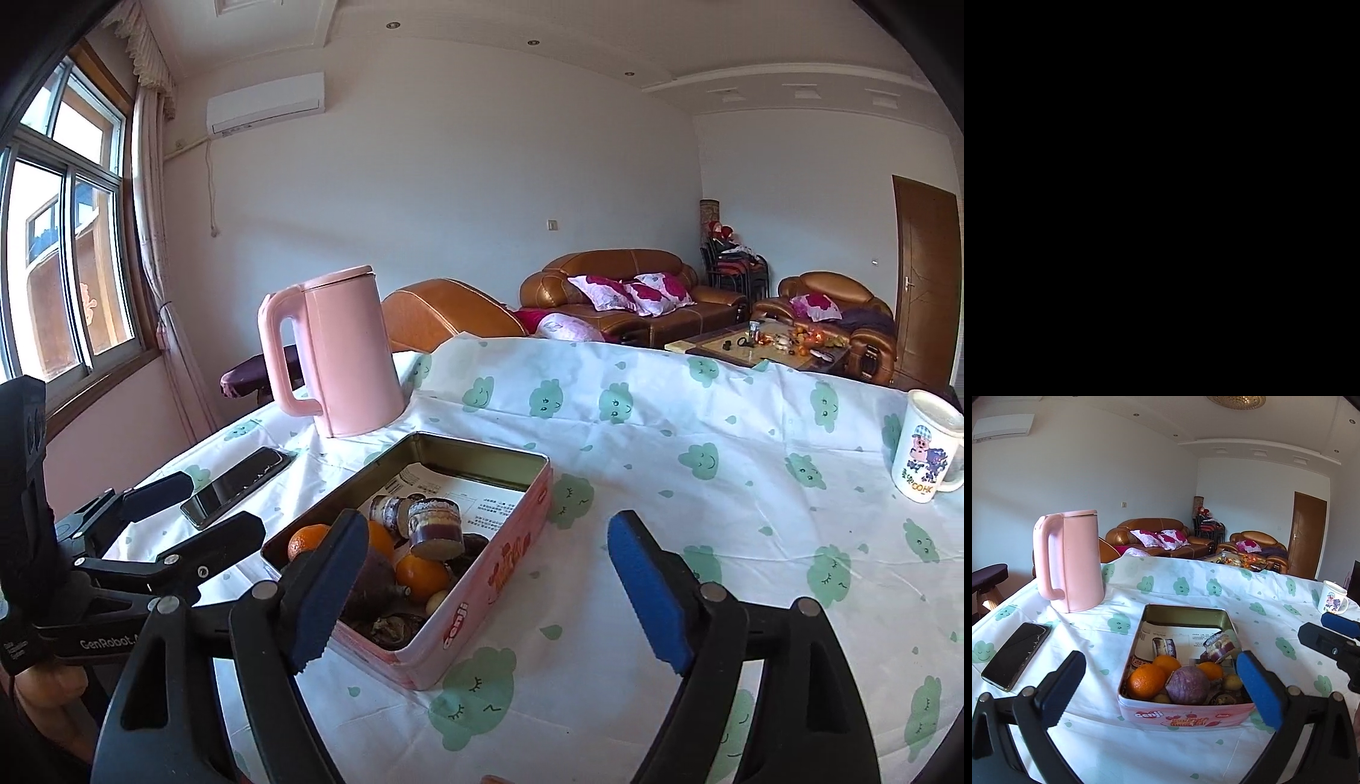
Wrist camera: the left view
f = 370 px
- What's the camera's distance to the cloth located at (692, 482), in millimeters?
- 304 millimeters
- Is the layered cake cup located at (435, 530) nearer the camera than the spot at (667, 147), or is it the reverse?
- the layered cake cup located at (435, 530)
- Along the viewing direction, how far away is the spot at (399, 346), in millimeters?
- 1708 millimeters
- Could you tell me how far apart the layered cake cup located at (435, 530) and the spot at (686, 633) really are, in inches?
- 6.6 inches
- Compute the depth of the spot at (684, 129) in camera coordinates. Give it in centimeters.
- 302.2 centimeters
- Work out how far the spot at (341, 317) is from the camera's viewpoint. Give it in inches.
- 16.7 inches
